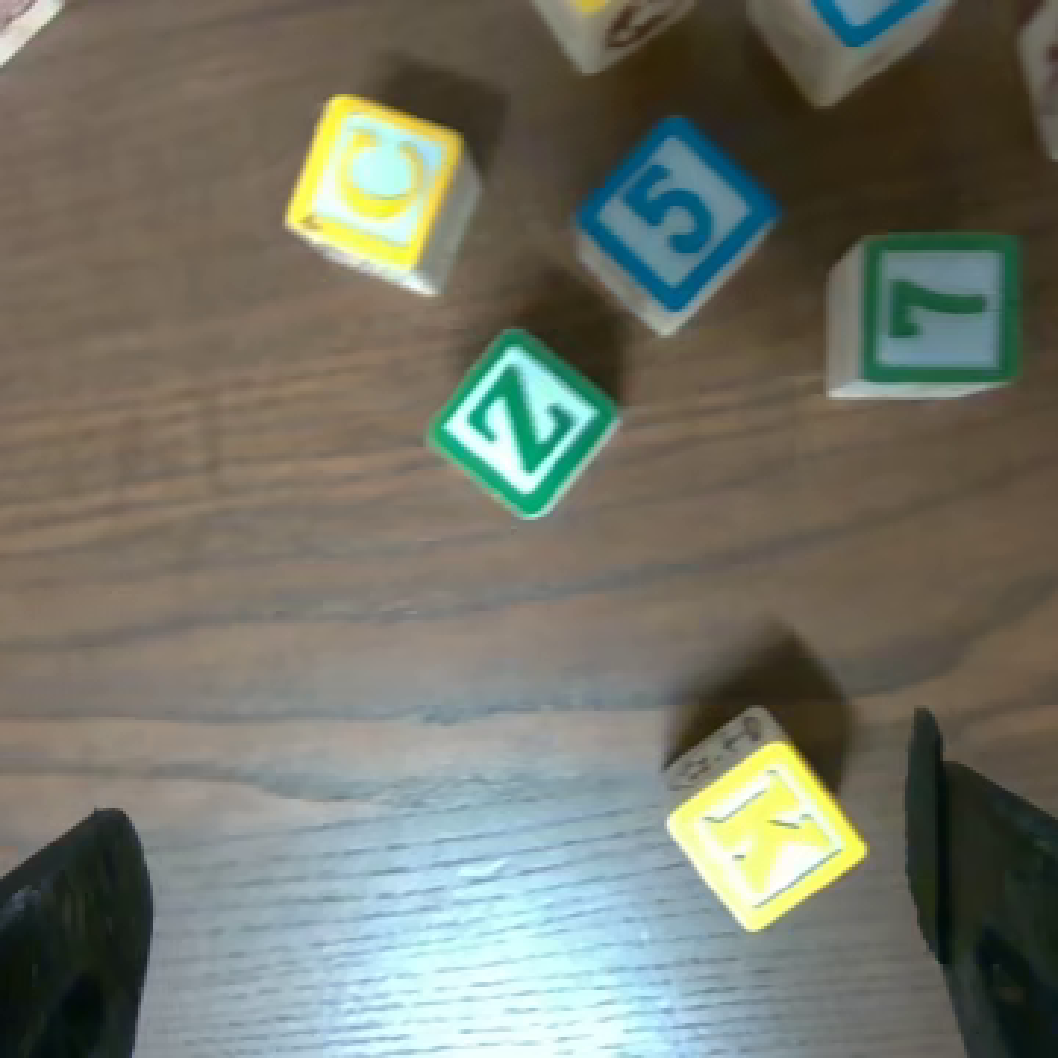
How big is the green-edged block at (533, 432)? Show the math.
Real span: about 3.0 cm
Opposite edges: (467, 380), (582, 471)
Span in the image = sqrt((582 - 467)^2 + (471 - 380)^2) = 147 px
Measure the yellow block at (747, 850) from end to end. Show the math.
Real span: about 3.0 cm
Opposite edges: (705, 881), (824, 794)
Span in the image = sqrt((824 - 705)^2 + (881 - 794)^2) = 147 px
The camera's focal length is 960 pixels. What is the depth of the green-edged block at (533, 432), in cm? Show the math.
Distance from the camera = focal length * real span / span in the image = 960 * 3.0 / 147 = 19.6 cm
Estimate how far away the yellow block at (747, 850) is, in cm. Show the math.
Distance from the camera = focal length * real span / span in the image = 960 * 3.0 / 147 = 19.6 cm
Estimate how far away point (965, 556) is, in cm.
21.8
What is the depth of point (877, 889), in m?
0.223
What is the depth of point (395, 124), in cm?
19.7
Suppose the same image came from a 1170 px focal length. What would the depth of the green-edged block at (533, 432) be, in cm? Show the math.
Distance from the camera = focal length * real span / span in the image = 1170 * 3.0 / 147 = 23.9 cm
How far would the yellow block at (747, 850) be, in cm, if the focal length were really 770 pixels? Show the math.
Distance from the camera = focal length * real span / span in the image = 770 * 3.0 / 147 = 15.7 cm
